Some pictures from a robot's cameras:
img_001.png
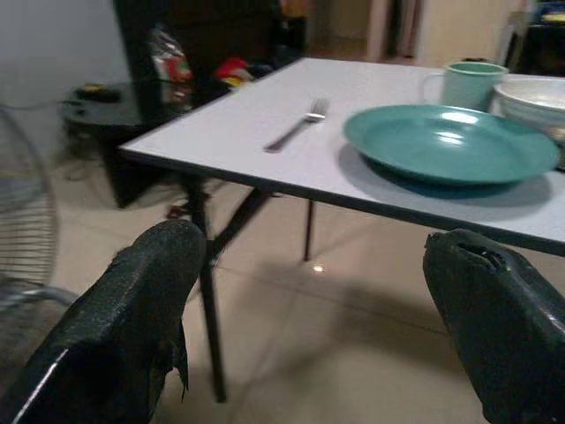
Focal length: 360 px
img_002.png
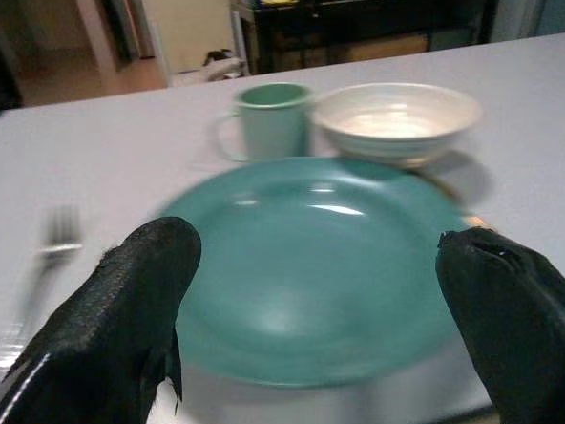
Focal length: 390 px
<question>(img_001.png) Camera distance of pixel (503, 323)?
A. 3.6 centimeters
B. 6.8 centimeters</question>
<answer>B</answer>
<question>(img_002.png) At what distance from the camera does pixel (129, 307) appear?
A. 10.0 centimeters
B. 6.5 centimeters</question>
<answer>B</answer>
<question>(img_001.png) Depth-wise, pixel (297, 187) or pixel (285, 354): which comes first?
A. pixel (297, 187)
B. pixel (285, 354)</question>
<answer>A</answer>
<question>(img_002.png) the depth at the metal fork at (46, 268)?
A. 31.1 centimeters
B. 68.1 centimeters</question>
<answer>A</answer>
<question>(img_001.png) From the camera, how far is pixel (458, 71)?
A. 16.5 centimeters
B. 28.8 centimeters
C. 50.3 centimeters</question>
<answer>C</answer>
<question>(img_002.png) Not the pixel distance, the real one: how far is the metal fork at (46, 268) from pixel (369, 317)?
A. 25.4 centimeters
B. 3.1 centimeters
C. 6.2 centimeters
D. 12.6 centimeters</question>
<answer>A</answer>
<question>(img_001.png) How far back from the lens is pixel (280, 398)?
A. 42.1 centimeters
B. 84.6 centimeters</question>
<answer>B</answer>
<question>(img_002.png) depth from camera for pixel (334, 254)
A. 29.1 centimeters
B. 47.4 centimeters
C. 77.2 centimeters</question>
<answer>A</answer>
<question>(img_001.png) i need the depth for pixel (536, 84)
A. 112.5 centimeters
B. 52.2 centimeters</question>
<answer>B</answer>
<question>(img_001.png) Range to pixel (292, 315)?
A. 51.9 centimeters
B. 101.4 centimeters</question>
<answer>B</answer>
